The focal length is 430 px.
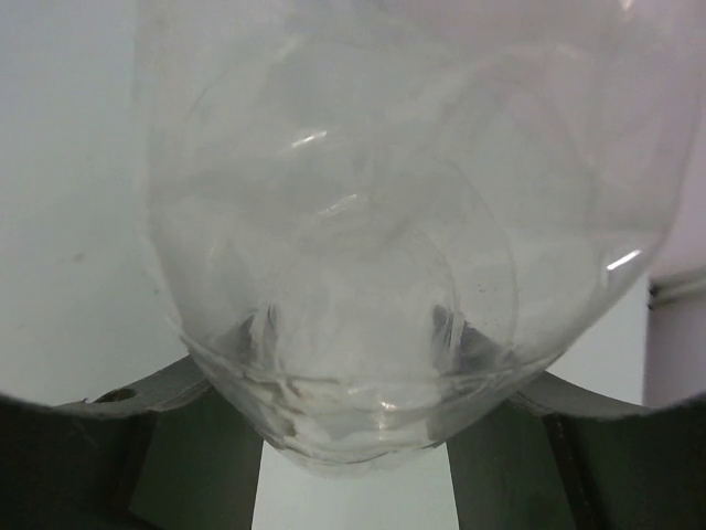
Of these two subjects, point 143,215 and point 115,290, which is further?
point 143,215

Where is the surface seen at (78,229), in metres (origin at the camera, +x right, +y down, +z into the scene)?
(-0.164, -0.023, 0.251)

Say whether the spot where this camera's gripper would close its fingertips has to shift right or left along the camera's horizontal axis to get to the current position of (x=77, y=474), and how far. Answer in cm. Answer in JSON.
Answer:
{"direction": "left", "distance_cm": 3.1}

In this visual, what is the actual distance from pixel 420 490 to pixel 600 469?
0.290 meters

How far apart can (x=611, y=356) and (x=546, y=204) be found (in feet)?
0.628

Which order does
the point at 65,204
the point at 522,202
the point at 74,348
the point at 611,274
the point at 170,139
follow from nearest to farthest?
the point at 74,348, the point at 65,204, the point at 170,139, the point at 522,202, the point at 611,274

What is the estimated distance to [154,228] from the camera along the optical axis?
0.314 metres

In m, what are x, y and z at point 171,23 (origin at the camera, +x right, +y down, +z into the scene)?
(-0.148, -0.193, 0.337)

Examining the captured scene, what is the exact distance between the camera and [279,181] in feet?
1.160

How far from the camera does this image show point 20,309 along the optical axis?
8.81 inches

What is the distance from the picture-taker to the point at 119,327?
24.5 centimetres

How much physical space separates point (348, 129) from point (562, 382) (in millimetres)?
338

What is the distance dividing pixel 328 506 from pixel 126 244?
206mm

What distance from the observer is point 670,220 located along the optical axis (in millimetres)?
537

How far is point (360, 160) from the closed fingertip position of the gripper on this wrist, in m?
0.258

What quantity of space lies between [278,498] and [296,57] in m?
0.349

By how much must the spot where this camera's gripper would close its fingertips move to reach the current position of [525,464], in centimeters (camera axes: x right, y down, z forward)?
(2.7, 1.4, -8.3)

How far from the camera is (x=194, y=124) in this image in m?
0.342

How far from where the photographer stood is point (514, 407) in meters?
0.071

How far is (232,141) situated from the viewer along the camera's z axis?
1.150 feet

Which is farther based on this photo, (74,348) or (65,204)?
(65,204)

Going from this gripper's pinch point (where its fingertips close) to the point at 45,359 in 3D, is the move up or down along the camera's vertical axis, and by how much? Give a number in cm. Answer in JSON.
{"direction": "down", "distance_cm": 3.1}

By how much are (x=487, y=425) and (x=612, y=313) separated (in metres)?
0.518

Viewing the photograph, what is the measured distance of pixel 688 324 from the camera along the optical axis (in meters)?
0.592

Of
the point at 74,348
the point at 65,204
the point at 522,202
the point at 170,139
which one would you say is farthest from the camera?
the point at 522,202

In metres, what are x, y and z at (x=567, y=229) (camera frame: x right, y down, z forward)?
(0.232, -0.043, 0.476)

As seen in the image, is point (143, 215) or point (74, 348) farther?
point (143, 215)
